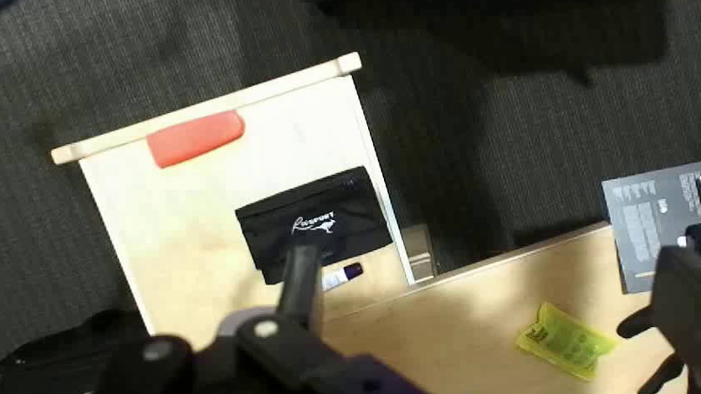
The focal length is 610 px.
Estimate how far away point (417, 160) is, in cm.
149.1
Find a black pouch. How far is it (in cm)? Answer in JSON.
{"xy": [323, 215], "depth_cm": 75.3}
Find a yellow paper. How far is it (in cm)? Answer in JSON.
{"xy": [557, 338], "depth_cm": 69.9}
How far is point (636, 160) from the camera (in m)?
1.51
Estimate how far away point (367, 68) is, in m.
1.45
